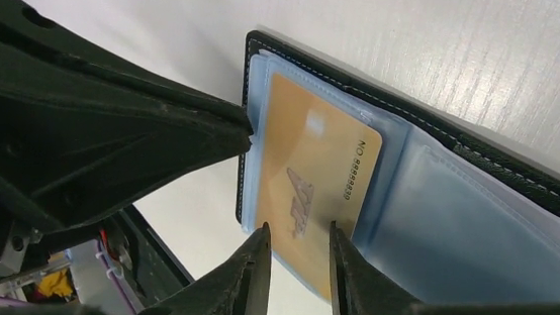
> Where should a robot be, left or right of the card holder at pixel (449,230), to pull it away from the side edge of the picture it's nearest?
left
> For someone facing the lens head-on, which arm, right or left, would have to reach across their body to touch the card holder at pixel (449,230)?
right
